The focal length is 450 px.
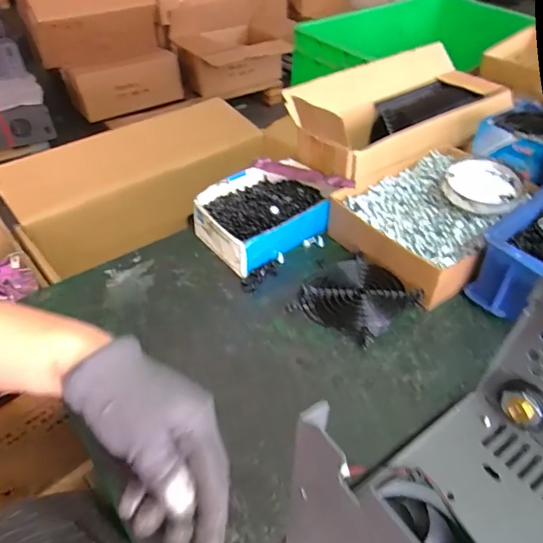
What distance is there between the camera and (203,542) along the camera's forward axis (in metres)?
0.271

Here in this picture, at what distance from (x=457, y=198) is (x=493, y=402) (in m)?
0.249

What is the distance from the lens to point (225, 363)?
0.422m

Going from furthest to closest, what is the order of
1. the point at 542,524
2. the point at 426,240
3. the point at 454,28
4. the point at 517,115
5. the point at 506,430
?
1. the point at 454,28
2. the point at 517,115
3. the point at 426,240
4. the point at 506,430
5. the point at 542,524

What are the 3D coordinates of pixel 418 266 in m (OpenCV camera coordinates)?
(0.144, -0.005, 0.444)

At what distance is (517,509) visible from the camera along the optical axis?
31.4cm

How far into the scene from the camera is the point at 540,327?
1.032 ft

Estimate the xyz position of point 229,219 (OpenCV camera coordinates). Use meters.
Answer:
(-0.049, -0.060, 0.524)

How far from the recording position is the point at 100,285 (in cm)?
49.0

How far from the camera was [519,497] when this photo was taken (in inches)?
12.61

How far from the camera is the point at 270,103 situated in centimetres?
251.1

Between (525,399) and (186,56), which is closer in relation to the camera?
(525,399)

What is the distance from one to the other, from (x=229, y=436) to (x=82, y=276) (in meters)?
0.257

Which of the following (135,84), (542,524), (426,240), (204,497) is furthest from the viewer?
(135,84)

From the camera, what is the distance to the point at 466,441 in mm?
346

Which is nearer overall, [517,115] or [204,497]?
[204,497]

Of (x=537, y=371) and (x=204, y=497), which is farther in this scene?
(x=537, y=371)

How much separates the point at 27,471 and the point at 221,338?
1.200 feet

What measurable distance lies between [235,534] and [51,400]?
34.5cm

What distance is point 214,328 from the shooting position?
45.2 cm

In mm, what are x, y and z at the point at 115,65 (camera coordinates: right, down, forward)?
(-734, -968, 2128)

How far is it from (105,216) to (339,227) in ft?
1.880

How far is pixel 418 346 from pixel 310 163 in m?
0.273
